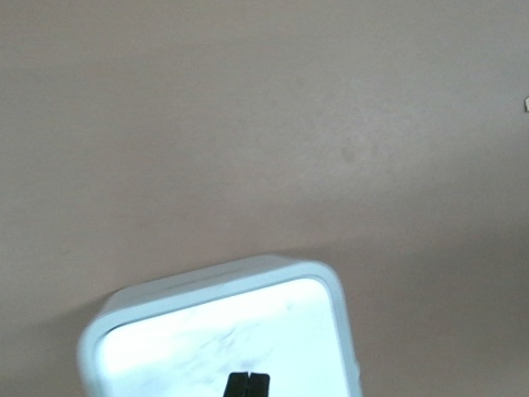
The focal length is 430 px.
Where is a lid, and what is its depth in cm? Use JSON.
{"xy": [193, 347], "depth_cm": 23.1}
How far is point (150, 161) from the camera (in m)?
0.325
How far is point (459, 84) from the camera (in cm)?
39.5
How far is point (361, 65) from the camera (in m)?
0.366
